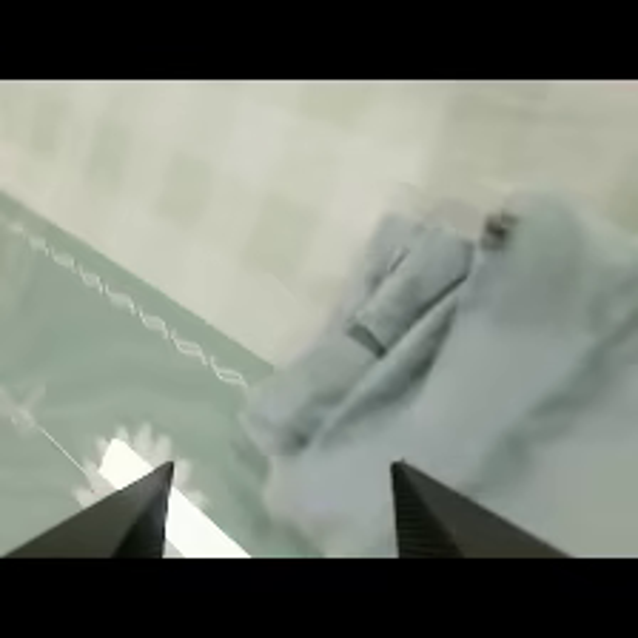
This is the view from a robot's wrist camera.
Q1. From the camera, how far is the surface at (314, 294)?
A1. About 31.4 cm

Q2. The surface at (103, 380) and the surface at (346, 385): which of them is farther from the lens?
A2. The surface at (103, 380)

Q3. What's farther from the viewpoint: the surface at (383, 348) or the surface at (462, 531)?
A3. The surface at (383, 348)

Q4. What depth would a depth sensor at the camera report for the surface at (482, 272)?
A4. About 25.3 cm

Q5. At what distance from the camera does the surface at (565, 431) appear?
A5. About 24.0 cm

